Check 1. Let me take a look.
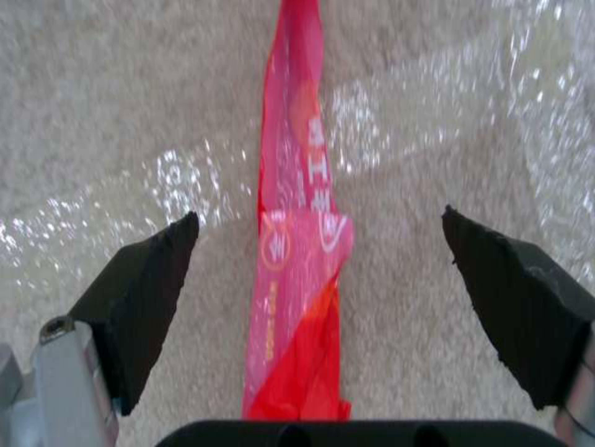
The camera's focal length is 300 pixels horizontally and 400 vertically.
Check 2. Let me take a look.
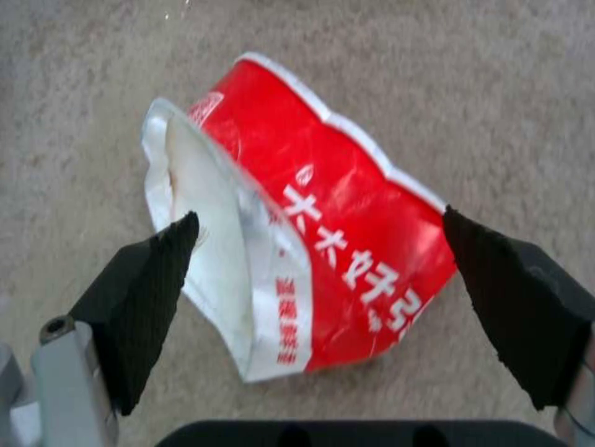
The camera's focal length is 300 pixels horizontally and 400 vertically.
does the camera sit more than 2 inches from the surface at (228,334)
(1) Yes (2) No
1
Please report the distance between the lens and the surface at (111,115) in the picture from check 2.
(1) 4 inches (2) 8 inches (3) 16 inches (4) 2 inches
2
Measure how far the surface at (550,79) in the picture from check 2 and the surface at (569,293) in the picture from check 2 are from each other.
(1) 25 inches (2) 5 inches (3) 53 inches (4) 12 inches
2
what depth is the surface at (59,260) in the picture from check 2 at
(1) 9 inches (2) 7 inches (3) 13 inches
2
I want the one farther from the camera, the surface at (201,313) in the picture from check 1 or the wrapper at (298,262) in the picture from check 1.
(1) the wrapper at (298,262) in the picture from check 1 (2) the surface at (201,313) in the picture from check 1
2
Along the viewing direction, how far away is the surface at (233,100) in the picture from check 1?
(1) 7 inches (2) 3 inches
1
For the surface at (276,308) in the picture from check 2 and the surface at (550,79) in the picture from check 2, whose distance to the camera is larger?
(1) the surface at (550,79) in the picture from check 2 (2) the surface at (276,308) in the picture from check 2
1
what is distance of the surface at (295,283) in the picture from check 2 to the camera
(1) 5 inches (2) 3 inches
1
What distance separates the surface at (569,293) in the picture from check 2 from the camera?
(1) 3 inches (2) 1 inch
1
